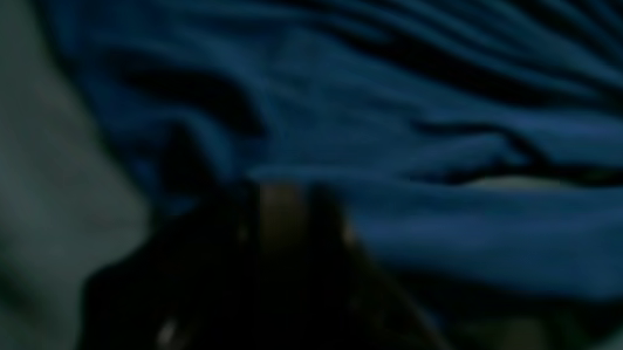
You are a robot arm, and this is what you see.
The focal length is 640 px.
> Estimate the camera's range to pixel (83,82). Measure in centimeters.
Pixel (83,82) sits about 30.6 cm away.
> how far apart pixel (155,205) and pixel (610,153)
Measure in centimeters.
The distance is about 30.2 cm.
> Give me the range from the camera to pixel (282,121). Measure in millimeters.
I'd say 338 mm.
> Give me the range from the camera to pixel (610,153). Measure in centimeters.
It's roughly 43.1 cm from the lens.
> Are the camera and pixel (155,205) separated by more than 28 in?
no
